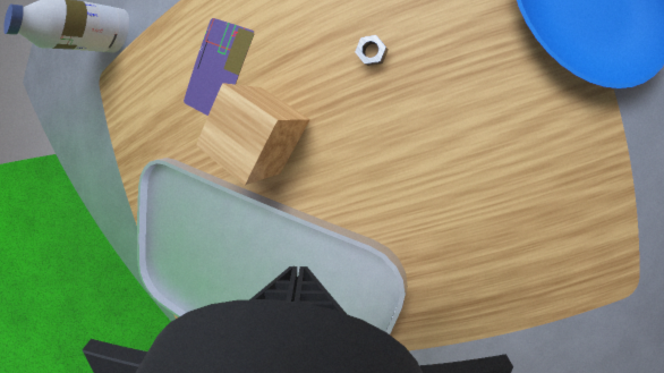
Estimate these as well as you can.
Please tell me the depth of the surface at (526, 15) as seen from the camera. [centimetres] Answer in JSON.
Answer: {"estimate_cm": 16.7}
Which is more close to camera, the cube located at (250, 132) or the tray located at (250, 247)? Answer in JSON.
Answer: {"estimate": "cube"}
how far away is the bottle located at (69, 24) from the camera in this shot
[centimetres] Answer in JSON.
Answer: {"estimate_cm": 23.8}
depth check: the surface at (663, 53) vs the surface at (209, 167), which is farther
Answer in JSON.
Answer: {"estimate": "surface at (209, 167)"}
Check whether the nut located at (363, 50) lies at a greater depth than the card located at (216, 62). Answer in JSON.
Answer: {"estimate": false}
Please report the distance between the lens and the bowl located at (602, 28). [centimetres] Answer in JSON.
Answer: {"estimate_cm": 16.3}
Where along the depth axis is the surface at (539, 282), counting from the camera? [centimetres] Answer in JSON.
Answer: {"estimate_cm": 21.6}
